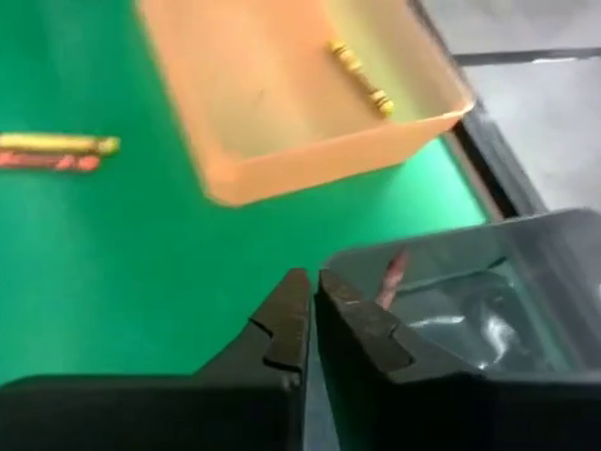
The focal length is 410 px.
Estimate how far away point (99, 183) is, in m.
0.261
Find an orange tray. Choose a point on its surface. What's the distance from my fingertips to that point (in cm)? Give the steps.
Where the fingertips would meet: pixel (320, 290), depth ≈ 10.9 cm
Orange tray: pixel (296, 93), depth ≈ 33.2 cm
Forward = object depth - fingertip depth = 33.2 - 10.9 = 22.3 cm
Right of the fingertips ≈ 0.2 cm
Down from the fingertips ≈ -12.2 cm
Distance = sqrt(forward^2 + right^2 + down^2) = sqrt(22.3^2 + 0.2^2 + (-12.2)^2) = 25.4 cm
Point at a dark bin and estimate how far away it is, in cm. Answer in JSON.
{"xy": [497, 312], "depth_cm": 28.1}
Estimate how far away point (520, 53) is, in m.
1.940
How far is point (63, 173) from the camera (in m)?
0.259
